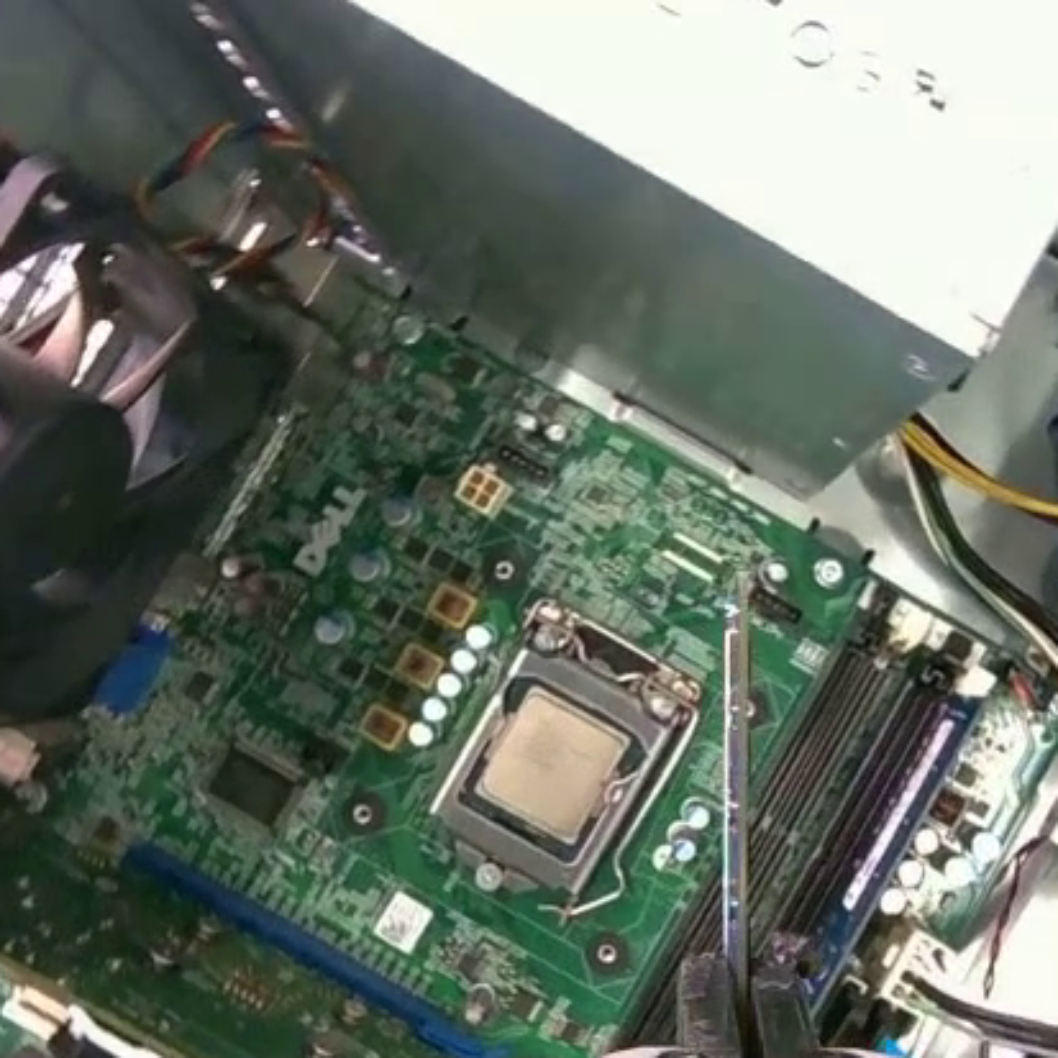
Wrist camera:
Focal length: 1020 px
Which way should the wrist shift in the image, right or left, to go from hovering above the fan to hovering above the CPU socket? -> right
After mirroring the image left-to-right, which would appear higher, the fan or the CPU socket? -> the fan
Hauling the fan over to the CPU socket, which side of the fan is the trailing side, right or left? -> left
Printing this photo line by line beginning at the top, would the CPU socket start printing earlier than the fan? -> no
